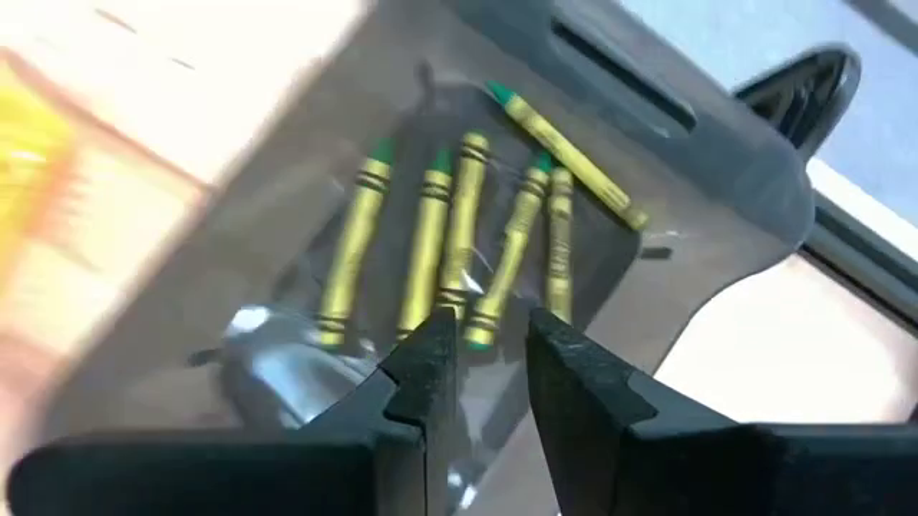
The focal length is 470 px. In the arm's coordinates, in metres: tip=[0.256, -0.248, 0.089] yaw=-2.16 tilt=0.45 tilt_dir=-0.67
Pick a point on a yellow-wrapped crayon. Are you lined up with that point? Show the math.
Yellow-wrapped crayon: at (485, 314)
Spot straight below the gripper: (473, 319)
Error right in the picture ≈ 0.006 m
Error up in the picture ≈ 0.003 m
Picture right, in the arm's axes = (cos(yaw), sin(yaw)) = (cos(-2.16), sin(-2.16)) = (-0.556, -0.831)
Picture up, in the arm's axes = (-sin(yaw), cos(yaw)) = (0.831, -0.556)
Move = error right × picture right + error up × picture up = 0.006 × (-0.556, -0.831) + 0.003 × (0.831, -0.556) = (-0.001, -0.007) m
Target = tip + move = (0.256, -0.248) + (-0.001, -0.007) = (0.255, -0.255) m
Distance to move = √((-0.001)² + (-0.007)²) = 0.007 m
Lined up (within 0.02 m)? 0.007 < 0.02, so yes
